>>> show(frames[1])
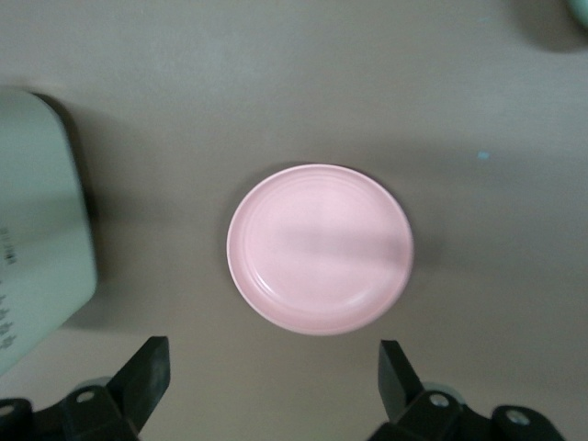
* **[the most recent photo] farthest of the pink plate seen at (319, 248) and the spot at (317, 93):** the pink plate seen at (319, 248)
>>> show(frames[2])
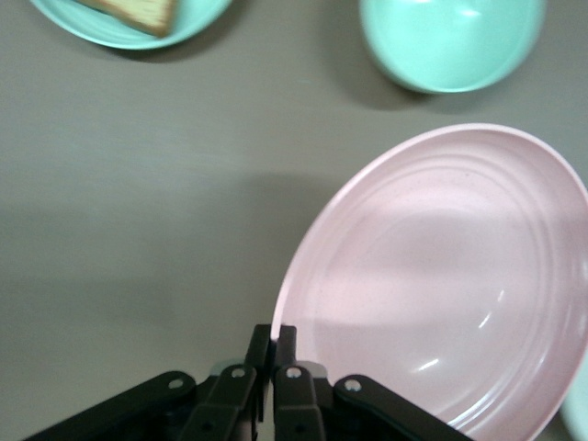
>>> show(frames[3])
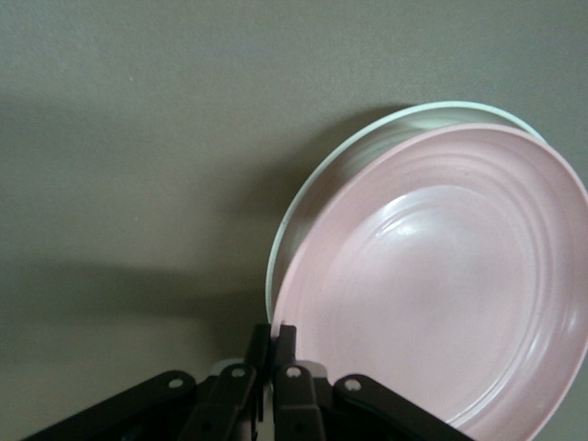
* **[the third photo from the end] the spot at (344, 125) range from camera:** 36.1 centimetres
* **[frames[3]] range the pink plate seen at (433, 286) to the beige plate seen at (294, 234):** 8.0 centimetres
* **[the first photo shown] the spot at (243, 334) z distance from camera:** 45.1 centimetres
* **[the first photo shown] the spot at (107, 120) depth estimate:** 37.2 centimetres
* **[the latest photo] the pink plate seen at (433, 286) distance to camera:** 19.2 centimetres
